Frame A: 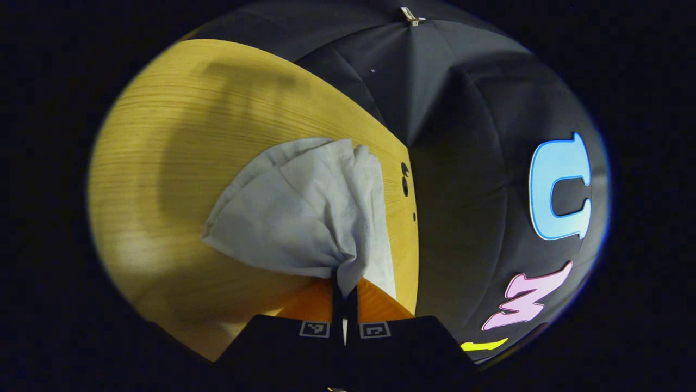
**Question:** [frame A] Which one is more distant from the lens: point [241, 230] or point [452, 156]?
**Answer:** Point [452, 156].

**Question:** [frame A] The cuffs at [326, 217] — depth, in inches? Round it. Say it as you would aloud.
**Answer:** Five inches.

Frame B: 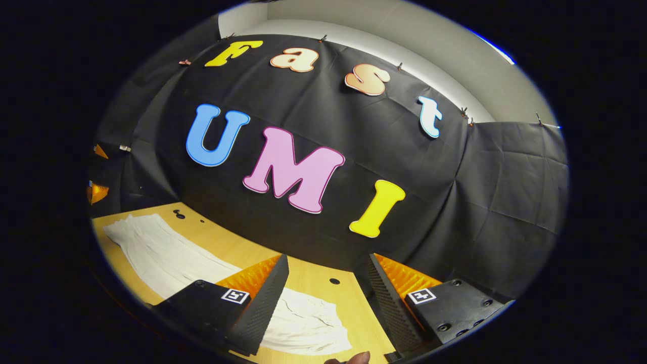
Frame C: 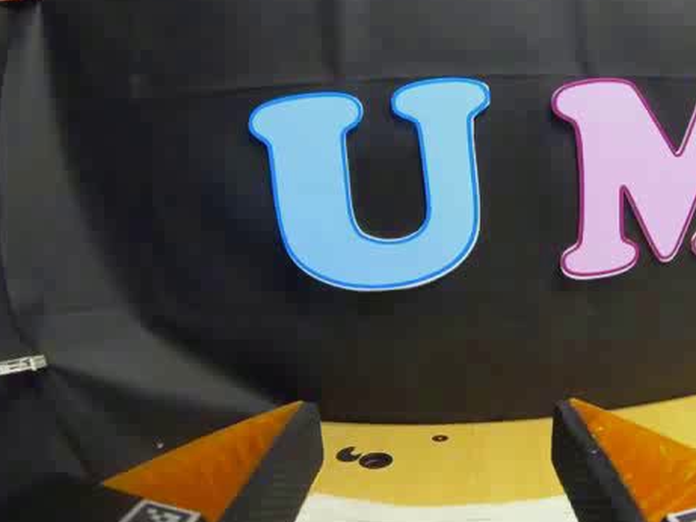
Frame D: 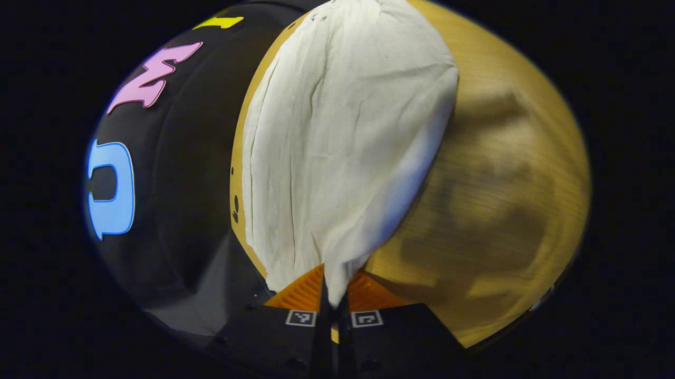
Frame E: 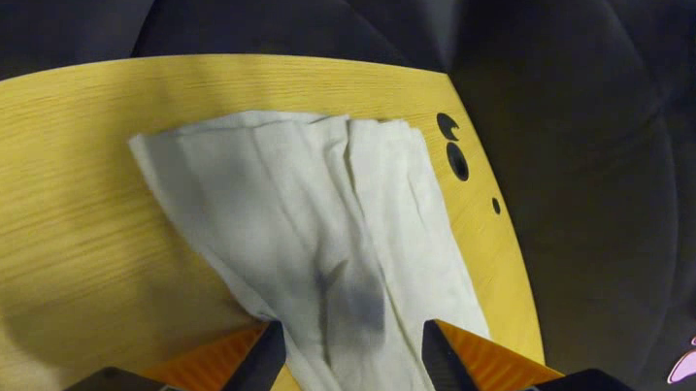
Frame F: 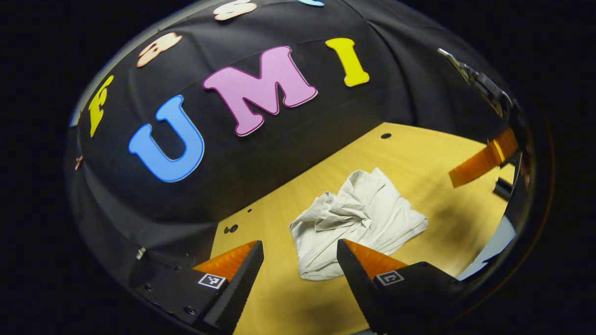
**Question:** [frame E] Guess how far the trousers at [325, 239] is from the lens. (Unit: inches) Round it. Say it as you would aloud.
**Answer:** Seven inches.

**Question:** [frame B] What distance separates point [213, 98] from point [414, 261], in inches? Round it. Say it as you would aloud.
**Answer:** Fifty-seven inches.

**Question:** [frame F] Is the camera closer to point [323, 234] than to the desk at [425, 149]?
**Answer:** Yes.

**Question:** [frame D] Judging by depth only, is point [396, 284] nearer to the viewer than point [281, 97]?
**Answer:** Yes.

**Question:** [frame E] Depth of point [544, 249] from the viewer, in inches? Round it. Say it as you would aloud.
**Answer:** Eighteen inches.

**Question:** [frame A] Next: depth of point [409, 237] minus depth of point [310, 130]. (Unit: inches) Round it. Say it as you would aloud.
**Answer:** Twelve inches.

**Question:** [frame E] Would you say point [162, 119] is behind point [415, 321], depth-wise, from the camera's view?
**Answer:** No.

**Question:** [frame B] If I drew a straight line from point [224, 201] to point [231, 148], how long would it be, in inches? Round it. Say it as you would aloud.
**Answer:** Eleven inches.

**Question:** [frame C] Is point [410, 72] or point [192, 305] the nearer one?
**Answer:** Point [410, 72].

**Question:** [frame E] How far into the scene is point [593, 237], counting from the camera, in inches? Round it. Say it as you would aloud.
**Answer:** Fourteen inches.

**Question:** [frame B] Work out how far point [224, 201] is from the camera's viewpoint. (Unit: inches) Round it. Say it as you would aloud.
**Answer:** Twenty-six inches.

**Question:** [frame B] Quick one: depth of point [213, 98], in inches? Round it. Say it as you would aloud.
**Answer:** Twenty inches.

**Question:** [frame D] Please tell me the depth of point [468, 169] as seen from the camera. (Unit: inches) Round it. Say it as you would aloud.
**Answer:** Three inches.

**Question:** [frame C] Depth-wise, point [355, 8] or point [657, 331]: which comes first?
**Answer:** Point [355, 8].

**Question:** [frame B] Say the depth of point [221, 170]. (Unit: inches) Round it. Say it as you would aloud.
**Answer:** Twenty-five inches.

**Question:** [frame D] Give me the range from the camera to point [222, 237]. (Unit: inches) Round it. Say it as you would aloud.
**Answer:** Twenty-two inches.

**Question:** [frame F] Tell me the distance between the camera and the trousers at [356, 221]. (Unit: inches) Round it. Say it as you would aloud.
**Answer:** Thirteen inches.

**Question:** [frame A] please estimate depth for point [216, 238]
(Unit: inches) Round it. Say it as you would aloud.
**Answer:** Three inches.

